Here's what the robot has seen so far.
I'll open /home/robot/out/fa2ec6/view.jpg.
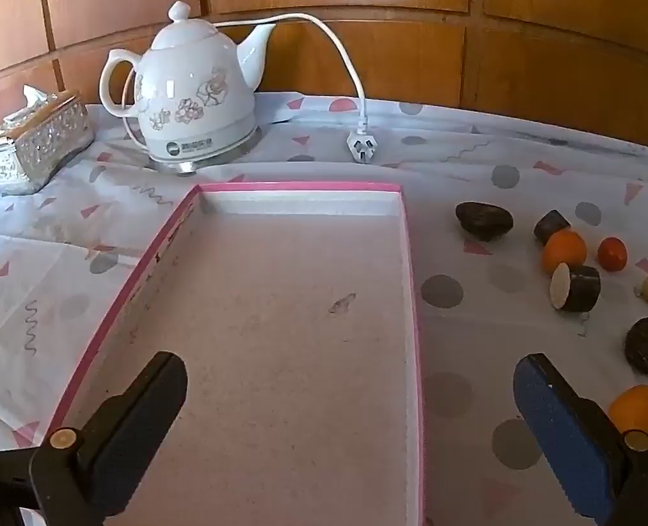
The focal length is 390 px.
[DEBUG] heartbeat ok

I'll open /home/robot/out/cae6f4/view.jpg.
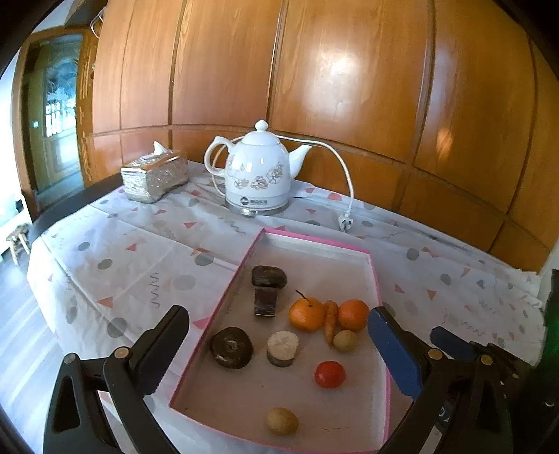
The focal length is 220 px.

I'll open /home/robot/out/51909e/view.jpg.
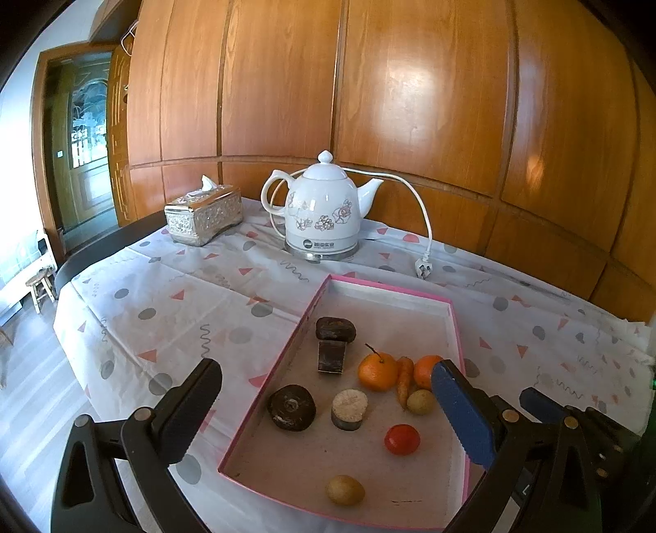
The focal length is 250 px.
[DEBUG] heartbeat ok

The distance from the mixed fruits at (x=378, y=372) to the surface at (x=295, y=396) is 80mm.
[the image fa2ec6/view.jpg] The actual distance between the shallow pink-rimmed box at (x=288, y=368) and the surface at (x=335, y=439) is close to 53mm.
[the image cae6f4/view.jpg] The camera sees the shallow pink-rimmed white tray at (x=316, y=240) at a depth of 351mm.
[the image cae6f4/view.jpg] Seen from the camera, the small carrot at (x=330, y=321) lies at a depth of 231mm.
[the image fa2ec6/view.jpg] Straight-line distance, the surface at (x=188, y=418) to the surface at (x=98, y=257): 200mm.
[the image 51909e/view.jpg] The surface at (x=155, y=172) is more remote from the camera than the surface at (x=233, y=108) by 270mm.
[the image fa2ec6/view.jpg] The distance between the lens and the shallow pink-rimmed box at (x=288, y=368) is 225mm.
